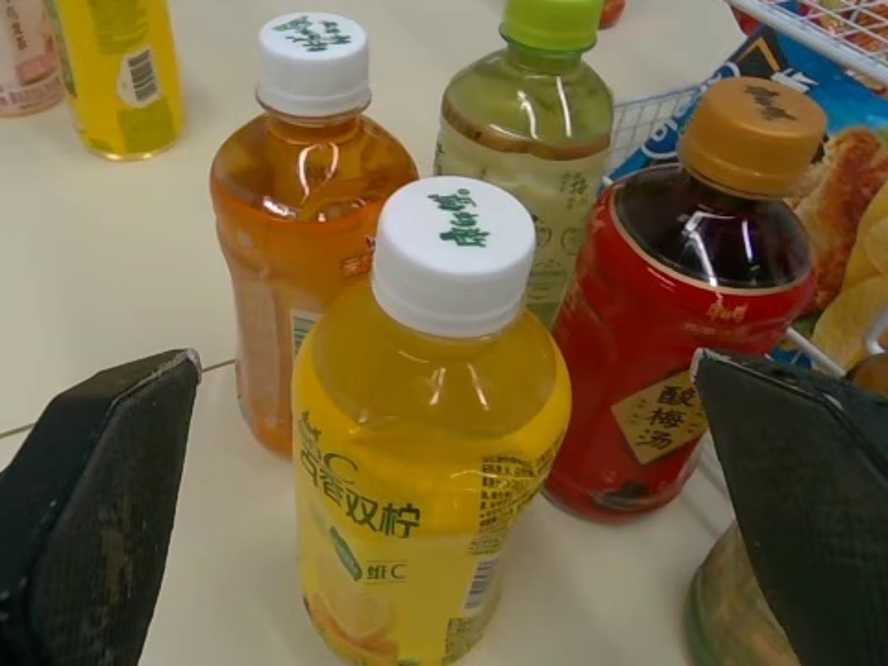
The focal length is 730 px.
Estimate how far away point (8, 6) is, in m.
0.402
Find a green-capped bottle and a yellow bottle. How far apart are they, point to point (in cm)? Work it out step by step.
Green-capped bottle: pixel (531, 137), depth ≈ 23.5 cm
Yellow bottle: pixel (424, 431), depth ≈ 14.6 cm
Gap across the image ≈ 8.8 cm
Depth gap = 23.5 - 14.6 = 8.9 cm
Straight-line distance = √(gap across the image² + depth gap²) = √(8.8² + 8.9²) = 12.5 cm
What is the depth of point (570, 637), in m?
0.234
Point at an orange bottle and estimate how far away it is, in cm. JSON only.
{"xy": [309, 209], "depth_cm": 20.2}
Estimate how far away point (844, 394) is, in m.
0.076
